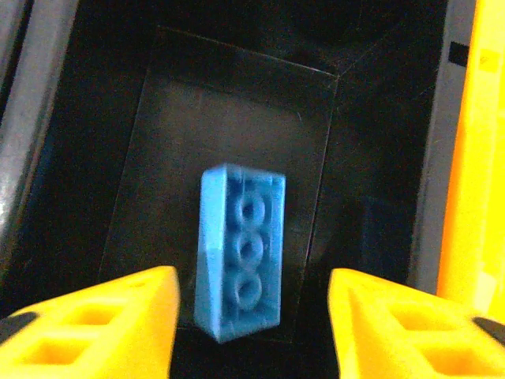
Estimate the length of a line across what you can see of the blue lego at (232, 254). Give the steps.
Actual size ≈ 3.6 cm
Endpoints: (198, 253), (282, 256)
Size in pixels = √((282 − 198)² + (256 − 253)²) = 84 px
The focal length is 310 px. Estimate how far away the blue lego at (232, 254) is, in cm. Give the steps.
Distance from the camera = focal length × actual size / size in pixels = 310 × 3.6 / 84 = 13.3 cm
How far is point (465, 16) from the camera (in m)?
0.094
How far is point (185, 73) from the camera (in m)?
0.153
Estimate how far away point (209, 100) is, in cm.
15.4
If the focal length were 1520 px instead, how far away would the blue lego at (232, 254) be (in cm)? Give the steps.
Distance from the camera = focal length × actual size / size in pixels = 1520 × 3.6 / 84 = 65.1 cm
